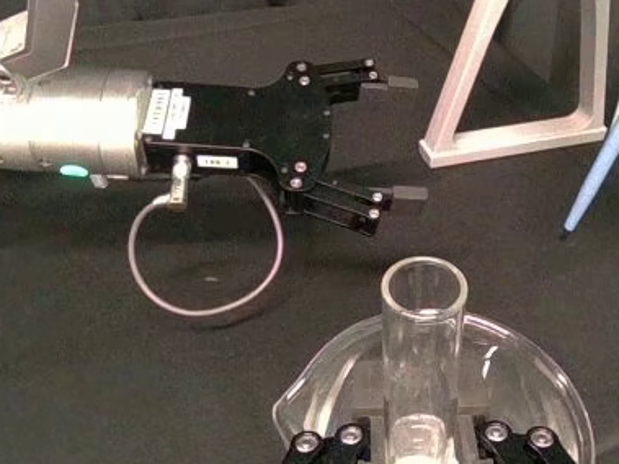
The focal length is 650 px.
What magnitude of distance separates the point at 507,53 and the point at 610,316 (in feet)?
1.161

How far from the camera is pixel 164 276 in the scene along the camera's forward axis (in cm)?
41.4

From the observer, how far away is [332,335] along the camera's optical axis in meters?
0.379

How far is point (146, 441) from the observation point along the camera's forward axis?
1.089ft

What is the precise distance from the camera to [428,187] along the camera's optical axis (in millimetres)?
482

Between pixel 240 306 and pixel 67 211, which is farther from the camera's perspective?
pixel 67 211

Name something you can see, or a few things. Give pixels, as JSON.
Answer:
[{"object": "beaker", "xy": [322, 391]}, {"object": "test tube", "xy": [422, 329]}]

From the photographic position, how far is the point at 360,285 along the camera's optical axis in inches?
16.06

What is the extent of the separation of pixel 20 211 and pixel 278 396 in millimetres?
240

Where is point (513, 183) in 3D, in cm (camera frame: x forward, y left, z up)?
(48.5, -15.8, 3.7)

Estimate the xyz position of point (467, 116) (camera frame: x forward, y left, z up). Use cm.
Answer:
(56.0, -14.2, 10.3)

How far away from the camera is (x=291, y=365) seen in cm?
36.3

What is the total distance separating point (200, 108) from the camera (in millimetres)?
341

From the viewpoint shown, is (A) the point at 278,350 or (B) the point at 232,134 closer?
(B) the point at 232,134

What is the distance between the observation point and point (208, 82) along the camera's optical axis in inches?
24.23

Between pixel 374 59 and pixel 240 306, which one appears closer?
pixel 240 306

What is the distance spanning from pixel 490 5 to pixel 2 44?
0.300 meters

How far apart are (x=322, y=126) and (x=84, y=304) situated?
18.1 centimetres
